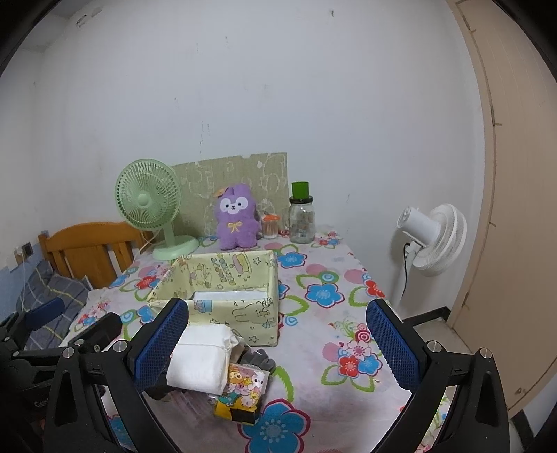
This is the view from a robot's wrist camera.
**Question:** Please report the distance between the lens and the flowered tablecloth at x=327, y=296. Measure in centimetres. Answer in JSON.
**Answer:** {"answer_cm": 41.7}

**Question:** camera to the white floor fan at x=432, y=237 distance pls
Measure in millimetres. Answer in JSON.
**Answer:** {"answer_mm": 621}

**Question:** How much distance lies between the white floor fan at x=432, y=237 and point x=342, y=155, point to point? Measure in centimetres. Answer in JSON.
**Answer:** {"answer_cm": 44.4}

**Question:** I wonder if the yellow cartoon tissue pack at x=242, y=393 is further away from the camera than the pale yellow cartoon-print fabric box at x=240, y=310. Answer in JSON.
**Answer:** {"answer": false}

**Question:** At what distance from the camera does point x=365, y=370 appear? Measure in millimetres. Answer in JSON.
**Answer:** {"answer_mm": 244}

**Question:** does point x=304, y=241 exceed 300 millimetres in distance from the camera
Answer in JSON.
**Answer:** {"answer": true}

